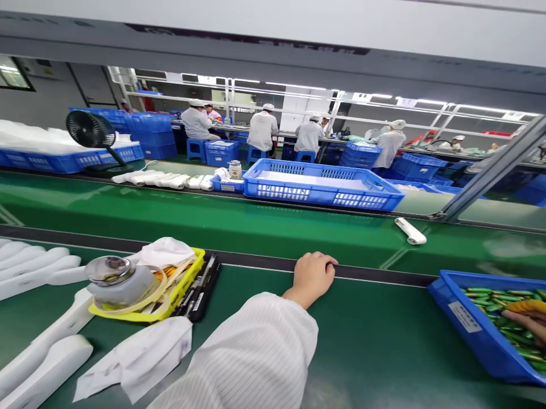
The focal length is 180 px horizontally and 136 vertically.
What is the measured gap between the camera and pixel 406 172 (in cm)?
322.1

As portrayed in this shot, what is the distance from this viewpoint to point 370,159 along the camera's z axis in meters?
3.01

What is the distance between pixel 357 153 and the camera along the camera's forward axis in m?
2.85

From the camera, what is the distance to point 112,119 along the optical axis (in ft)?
9.12

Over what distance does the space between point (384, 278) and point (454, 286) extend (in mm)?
113

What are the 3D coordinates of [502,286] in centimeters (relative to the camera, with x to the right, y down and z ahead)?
(48.7, 23.2, 35.1)

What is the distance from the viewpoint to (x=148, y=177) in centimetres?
74.5

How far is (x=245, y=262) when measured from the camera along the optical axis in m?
0.40

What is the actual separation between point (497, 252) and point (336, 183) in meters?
1.49

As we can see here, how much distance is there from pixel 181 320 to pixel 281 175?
32.56 inches

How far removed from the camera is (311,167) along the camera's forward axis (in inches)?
38.14

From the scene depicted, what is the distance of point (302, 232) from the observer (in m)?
0.72

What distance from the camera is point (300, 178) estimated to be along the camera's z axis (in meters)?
0.96

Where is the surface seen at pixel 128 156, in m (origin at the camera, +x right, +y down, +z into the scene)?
(-0.786, -0.344, 1.009)

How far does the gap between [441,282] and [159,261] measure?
0.53 m

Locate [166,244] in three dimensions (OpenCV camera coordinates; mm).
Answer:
(-190, 95, 327)

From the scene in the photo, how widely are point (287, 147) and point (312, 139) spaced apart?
4.831 feet
